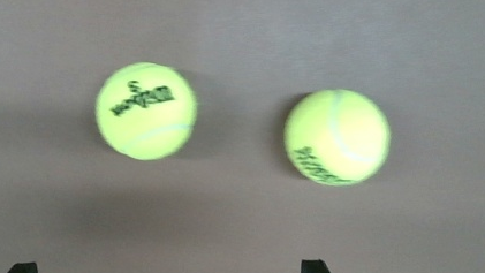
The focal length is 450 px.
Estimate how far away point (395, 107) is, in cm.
33.9
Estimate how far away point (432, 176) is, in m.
0.34
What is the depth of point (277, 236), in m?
0.35
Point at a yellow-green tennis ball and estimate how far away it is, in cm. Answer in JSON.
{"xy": [336, 129], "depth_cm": 28.6}
